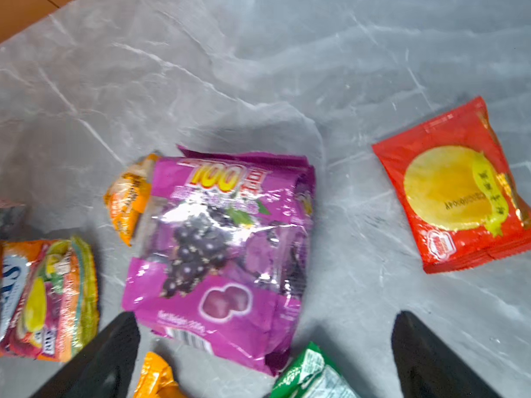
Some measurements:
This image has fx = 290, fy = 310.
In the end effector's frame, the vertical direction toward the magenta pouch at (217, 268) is down.
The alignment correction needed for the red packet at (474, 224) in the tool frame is 14.7 cm right and 4.1 cm down.
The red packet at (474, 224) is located 18.5 cm from the end effector's fingertips.
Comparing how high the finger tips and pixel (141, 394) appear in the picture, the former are higher.
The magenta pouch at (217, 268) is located 14.3 cm from the end effector's fingertips.
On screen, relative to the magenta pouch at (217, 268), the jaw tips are lower.
